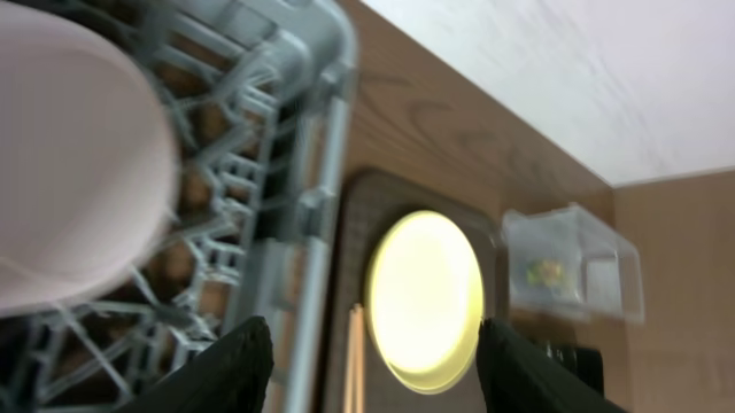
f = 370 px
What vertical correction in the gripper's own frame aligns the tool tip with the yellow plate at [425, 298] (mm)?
208 mm down
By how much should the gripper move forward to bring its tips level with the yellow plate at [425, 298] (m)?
0.263 m
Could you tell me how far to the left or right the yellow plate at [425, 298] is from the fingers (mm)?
62 mm right
